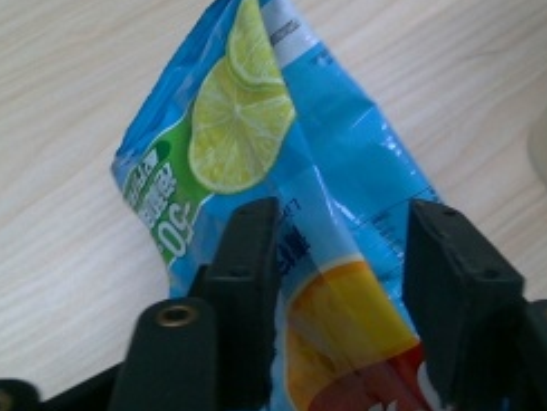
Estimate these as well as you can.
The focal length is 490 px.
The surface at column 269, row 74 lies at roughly 0.13 m from the camera.
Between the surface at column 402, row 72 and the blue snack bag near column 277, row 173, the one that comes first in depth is the blue snack bag near column 277, row 173.
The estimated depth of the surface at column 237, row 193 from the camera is 0.12 m.
